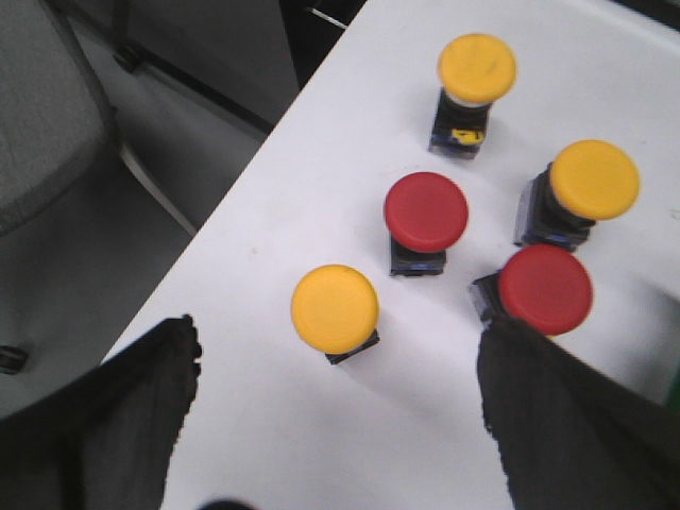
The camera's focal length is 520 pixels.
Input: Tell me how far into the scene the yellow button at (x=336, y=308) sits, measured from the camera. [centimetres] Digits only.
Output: 22.4
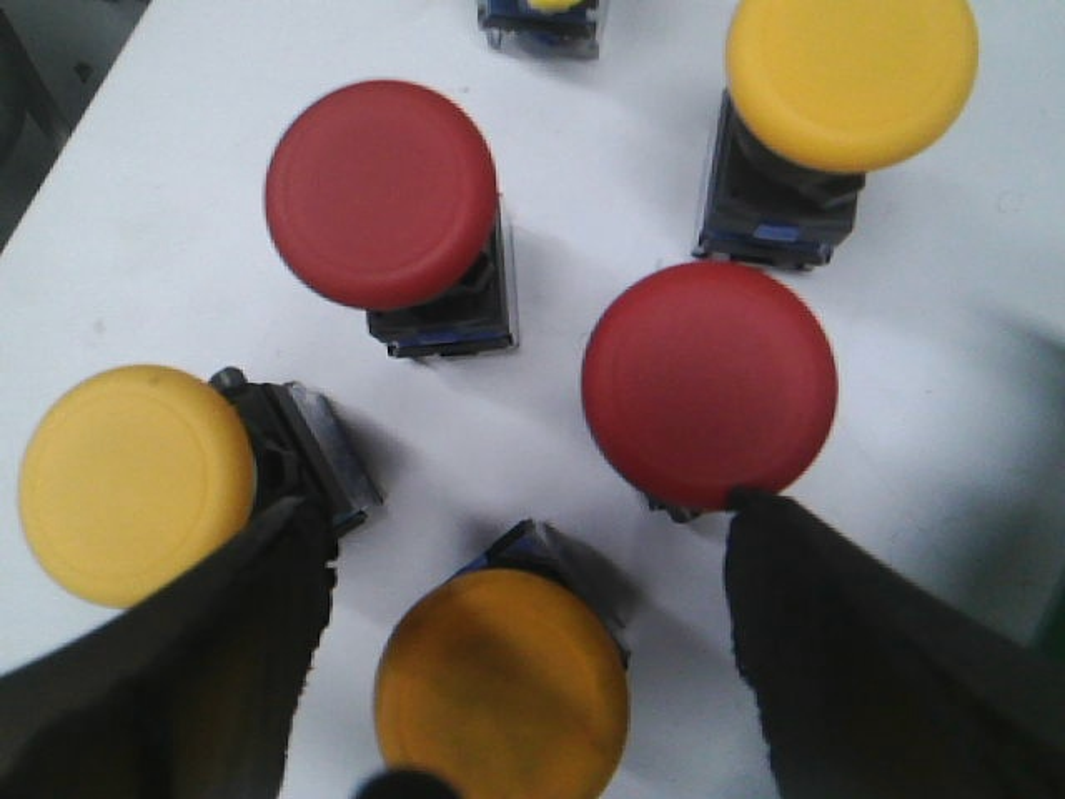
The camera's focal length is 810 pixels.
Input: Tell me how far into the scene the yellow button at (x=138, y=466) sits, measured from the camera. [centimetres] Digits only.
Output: 12.9
